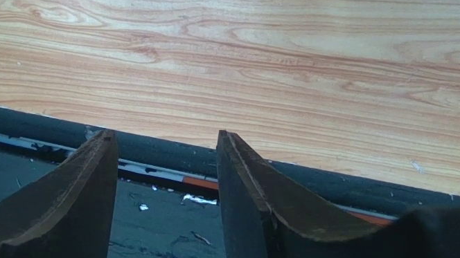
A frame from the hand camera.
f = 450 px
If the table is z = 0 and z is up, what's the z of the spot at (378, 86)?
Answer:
Approx. 0.0 centimetres.
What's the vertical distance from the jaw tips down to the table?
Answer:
Approx. 9.4 centimetres.
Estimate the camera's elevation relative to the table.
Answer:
Approx. 20.7 centimetres.
